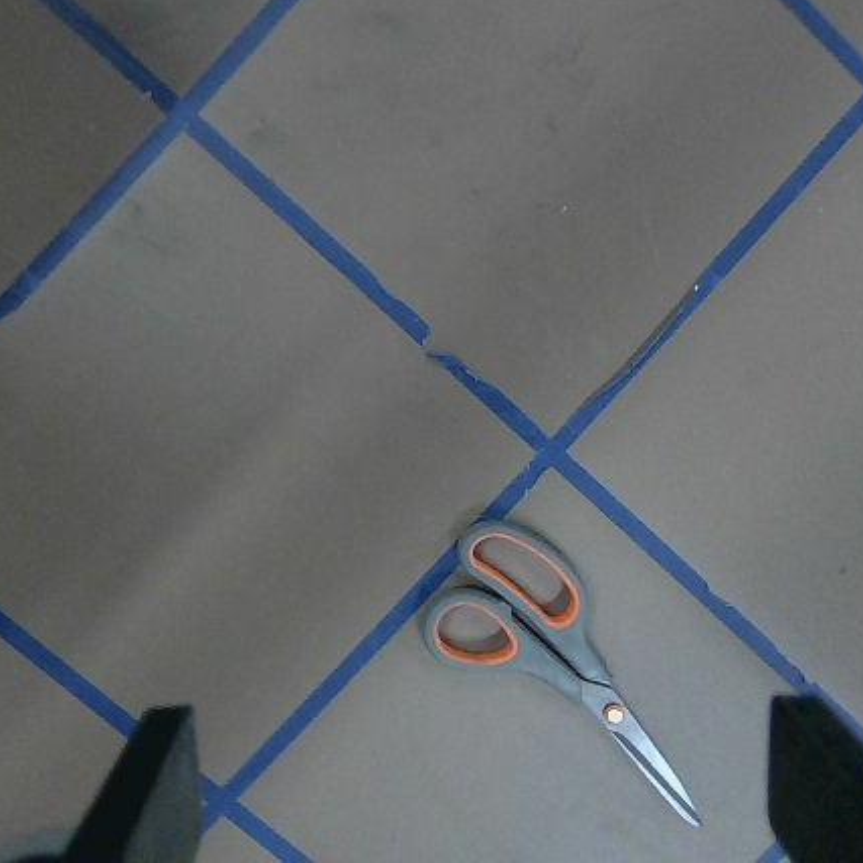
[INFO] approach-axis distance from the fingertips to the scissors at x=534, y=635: 30 centimetres
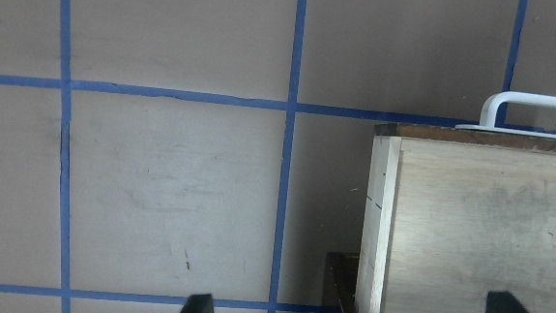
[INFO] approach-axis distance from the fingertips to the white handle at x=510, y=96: 22 centimetres
